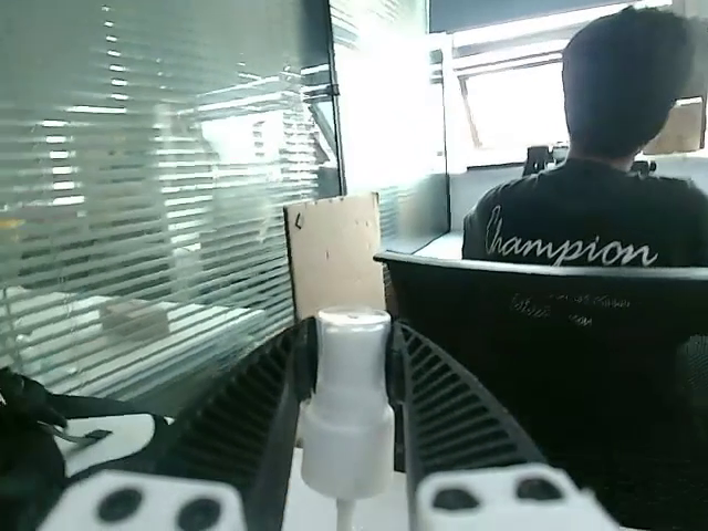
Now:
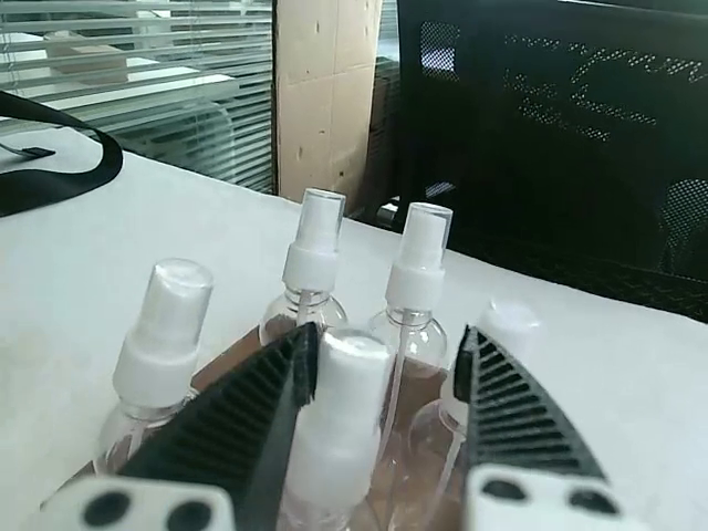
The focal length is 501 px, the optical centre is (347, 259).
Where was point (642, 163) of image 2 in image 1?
[606, 375]
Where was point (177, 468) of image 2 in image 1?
on the gripper
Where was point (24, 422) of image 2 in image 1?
out of view
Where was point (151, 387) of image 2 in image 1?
out of view
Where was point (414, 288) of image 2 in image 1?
out of view
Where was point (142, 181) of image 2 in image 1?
hidden
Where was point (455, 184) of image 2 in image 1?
hidden
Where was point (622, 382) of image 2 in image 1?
out of view
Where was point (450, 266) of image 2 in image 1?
hidden
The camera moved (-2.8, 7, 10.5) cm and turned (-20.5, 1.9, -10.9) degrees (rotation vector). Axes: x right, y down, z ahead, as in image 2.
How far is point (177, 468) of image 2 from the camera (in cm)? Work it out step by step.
Match in image 1: it moves with the camera, so can't triangulate
Depth by eye ≈ 8.4 cm
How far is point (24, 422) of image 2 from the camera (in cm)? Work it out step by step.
Match in image 1: out of view, so can't triangulate
Depth by eye ≈ 28.7 cm
